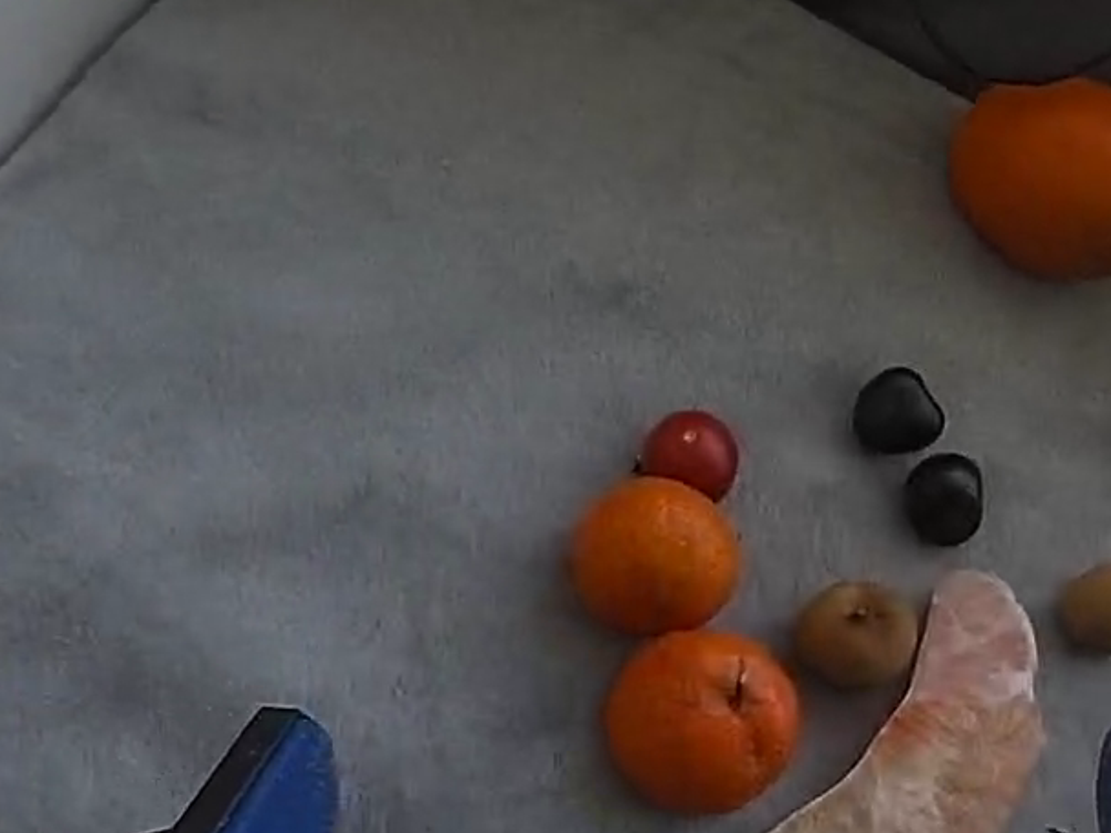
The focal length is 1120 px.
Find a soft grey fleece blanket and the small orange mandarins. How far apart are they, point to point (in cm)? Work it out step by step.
Soft grey fleece blanket: pixel (50, 483), depth: about 22.6 cm
Small orange mandarins: pixel (656, 556), depth: about 23.9 cm
Offset across the image: about 14.2 cm
Depth offset = 23.9 - 22.6 = 1.3 cm
Total distance = sqrt(offset across the image^2 + depth offset^2) = sqrt(14.2^2 + 1.3^2) = 14.3 cm
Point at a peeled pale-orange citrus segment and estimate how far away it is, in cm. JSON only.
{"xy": [899, 793], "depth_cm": 23.7}
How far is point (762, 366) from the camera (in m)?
0.302
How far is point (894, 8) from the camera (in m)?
0.386
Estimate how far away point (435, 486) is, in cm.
25.8
